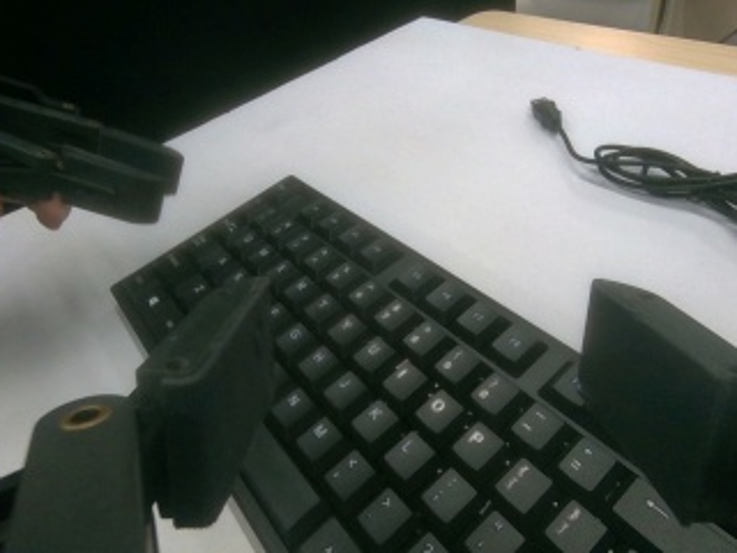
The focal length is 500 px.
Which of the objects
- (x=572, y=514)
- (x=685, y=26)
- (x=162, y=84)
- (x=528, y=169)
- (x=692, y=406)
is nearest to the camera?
(x=692, y=406)

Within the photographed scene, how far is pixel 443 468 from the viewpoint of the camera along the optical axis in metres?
0.167

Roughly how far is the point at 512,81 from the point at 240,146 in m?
0.226

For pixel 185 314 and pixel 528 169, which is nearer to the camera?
pixel 185 314

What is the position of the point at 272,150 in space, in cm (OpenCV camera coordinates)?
(-7.4, -9.8, 39.1)

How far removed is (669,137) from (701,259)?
0.112m

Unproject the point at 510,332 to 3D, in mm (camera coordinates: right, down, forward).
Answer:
(56, 22, 196)

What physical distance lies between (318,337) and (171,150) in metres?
0.127

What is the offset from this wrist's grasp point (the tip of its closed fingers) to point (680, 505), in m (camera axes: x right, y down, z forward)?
(0.033, 0.026, -0.042)

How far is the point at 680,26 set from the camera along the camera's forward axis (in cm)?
150.1

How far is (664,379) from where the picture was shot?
0.073 m

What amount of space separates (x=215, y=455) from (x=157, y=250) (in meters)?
0.282

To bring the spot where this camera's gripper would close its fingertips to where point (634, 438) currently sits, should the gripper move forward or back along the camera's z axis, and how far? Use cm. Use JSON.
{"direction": "back", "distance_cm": 3.3}

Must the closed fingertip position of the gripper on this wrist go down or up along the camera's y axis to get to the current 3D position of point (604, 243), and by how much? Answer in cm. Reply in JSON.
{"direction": "up", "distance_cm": 2.4}

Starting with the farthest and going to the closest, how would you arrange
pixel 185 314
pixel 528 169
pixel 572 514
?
pixel 528 169 → pixel 185 314 → pixel 572 514

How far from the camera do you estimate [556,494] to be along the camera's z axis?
151mm

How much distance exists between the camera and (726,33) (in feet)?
5.611

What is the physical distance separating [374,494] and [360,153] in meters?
0.257

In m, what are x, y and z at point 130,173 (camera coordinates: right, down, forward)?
(-0.102, -0.044, 0.218)

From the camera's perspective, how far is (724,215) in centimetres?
24.7

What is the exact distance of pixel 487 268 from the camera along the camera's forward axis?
0.256 m

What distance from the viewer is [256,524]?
0.563ft

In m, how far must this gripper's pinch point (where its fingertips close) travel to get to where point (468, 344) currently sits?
0.097

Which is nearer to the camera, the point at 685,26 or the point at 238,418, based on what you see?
the point at 238,418

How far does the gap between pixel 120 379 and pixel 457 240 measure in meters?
0.188

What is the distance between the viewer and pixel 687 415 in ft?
0.226

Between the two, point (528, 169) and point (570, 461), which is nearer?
point (570, 461)
